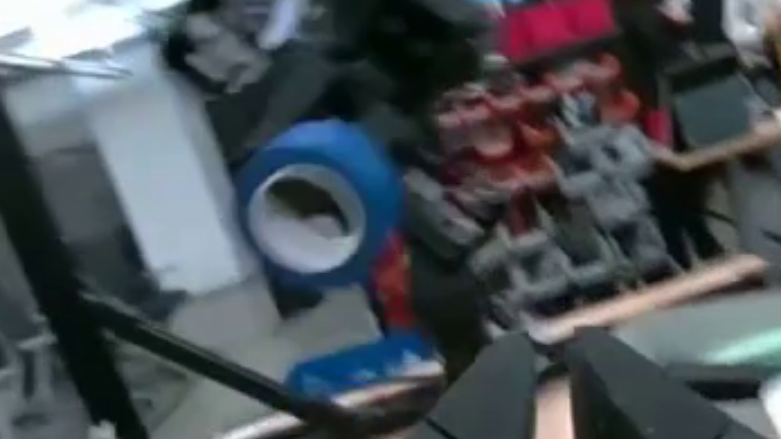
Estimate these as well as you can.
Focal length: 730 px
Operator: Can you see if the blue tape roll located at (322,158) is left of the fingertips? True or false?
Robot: True
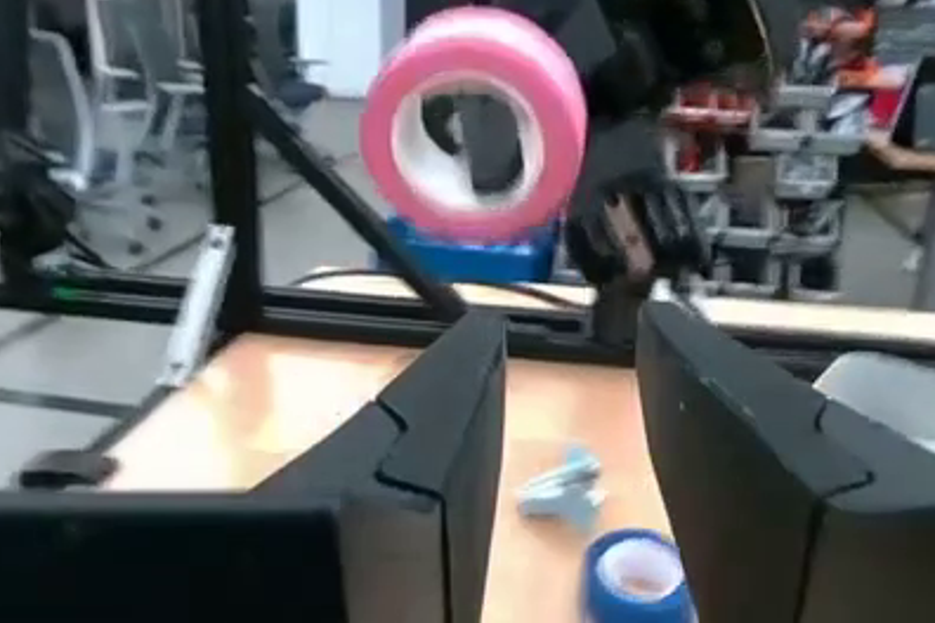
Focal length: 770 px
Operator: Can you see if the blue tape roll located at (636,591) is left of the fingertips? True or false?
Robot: False
